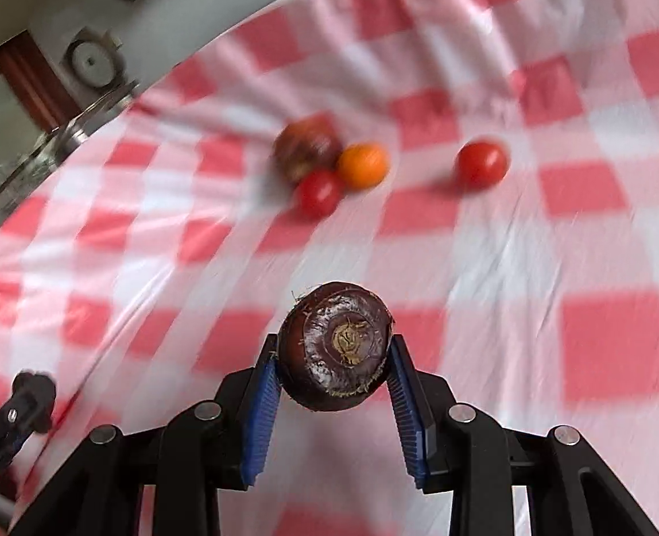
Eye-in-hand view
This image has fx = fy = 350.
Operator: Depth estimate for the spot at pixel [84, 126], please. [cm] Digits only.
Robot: 79.9
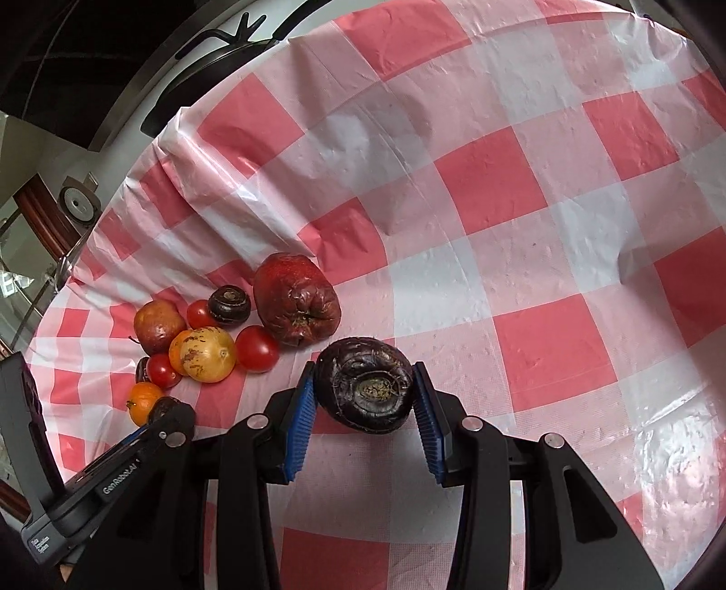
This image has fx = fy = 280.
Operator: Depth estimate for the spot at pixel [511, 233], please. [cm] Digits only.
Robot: 14.6
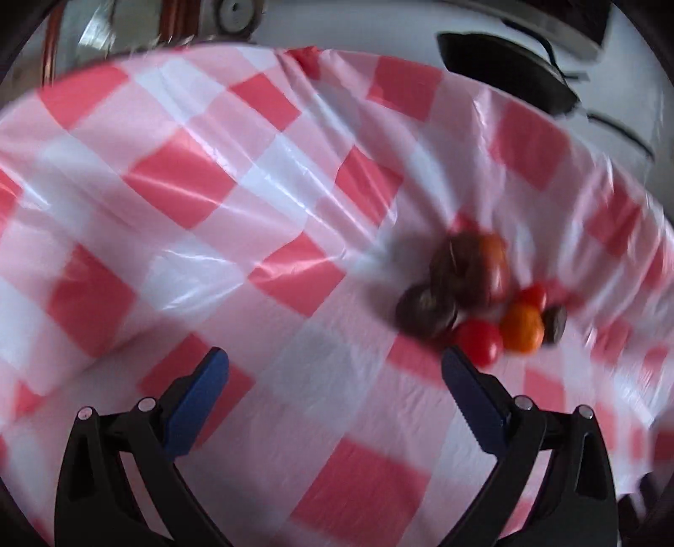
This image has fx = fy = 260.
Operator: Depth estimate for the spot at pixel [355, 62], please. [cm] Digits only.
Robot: 17.0
